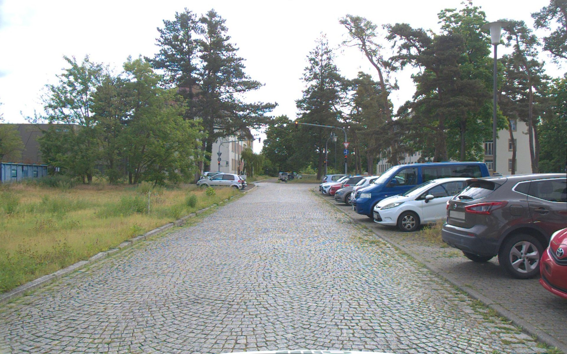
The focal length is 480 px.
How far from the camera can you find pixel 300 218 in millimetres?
17178

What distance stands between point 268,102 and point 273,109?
3.60 feet

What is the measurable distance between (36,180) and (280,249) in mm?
31250

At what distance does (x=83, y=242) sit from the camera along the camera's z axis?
10020mm

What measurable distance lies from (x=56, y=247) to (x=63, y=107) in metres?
29.7

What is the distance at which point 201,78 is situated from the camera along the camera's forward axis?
6385 centimetres

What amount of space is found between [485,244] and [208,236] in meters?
6.96

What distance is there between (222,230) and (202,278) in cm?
649

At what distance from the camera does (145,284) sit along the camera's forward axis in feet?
22.3

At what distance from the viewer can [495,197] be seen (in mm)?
7580

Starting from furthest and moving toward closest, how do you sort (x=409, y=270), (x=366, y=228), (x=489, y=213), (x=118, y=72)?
(x=118, y=72) > (x=366, y=228) > (x=409, y=270) > (x=489, y=213)

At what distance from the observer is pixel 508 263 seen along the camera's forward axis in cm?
738

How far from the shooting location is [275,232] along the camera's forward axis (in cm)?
1276

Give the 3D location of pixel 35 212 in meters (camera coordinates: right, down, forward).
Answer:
(-8.67, 1.27, 16.35)

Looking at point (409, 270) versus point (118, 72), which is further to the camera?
point (118, 72)

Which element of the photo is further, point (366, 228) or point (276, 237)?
point (366, 228)

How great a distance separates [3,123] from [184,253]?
218 ft

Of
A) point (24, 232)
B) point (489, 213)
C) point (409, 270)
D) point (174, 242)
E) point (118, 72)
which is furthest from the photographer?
point (118, 72)

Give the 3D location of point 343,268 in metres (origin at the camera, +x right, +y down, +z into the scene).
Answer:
(0.93, 1.50, 7.97)

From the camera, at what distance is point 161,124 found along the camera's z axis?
1431 inches

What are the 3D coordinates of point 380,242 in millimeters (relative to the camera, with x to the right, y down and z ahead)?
(2271, 1602, 11711)

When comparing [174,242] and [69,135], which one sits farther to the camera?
[69,135]

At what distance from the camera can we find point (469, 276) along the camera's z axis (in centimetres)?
767
